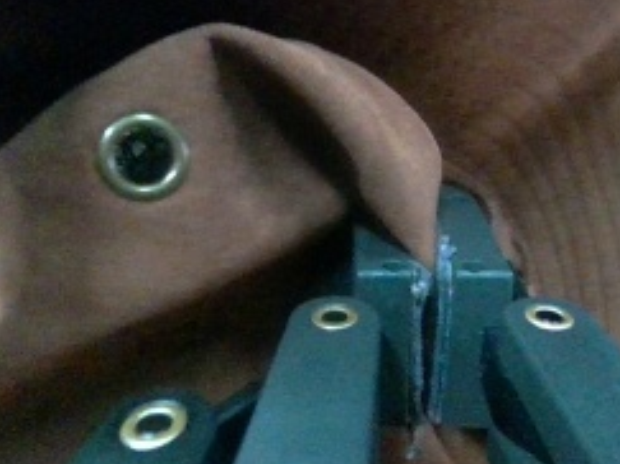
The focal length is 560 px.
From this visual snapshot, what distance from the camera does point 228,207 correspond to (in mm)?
97

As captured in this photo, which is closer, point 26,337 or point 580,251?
point 26,337

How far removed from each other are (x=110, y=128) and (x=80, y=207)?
0.046ft

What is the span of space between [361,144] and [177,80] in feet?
0.10

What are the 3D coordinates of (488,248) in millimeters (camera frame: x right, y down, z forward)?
(32, 3, 96)

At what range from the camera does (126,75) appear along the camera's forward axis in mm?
90

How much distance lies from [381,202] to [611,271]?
98 mm

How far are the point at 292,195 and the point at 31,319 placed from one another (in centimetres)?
4.7

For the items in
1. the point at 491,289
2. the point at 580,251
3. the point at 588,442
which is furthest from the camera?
the point at 580,251

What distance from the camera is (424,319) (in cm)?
9.4

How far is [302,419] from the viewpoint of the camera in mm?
61

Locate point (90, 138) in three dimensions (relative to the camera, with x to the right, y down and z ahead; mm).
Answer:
(-35, -15, 90)

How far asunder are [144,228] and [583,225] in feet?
0.41

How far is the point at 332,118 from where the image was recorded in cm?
9.1

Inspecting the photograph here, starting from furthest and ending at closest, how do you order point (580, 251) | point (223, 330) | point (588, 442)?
point (580, 251)
point (223, 330)
point (588, 442)

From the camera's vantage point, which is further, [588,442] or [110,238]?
[110,238]

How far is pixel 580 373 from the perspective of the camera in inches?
2.59

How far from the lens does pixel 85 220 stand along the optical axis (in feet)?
0.30

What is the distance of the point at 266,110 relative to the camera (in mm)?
97

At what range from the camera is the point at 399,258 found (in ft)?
0.30

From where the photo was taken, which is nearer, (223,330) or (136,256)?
(136,256)

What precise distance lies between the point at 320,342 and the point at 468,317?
0.093ft

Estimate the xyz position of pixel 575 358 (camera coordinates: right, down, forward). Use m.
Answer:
(0.034, 0.016, 0.069)
